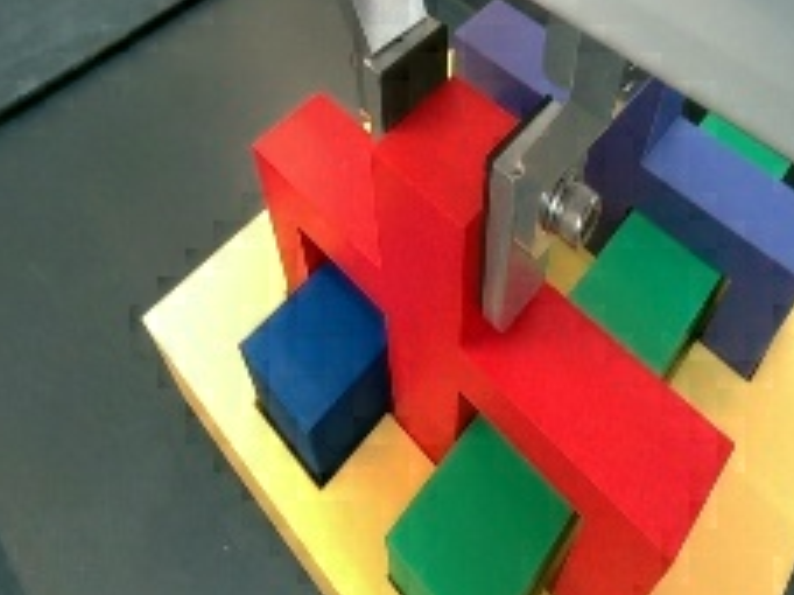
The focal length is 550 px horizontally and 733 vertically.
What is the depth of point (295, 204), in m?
0.179
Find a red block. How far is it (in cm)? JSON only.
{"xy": [428, 246], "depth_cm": 13.2}
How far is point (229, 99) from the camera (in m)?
0.368
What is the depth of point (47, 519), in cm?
24.5
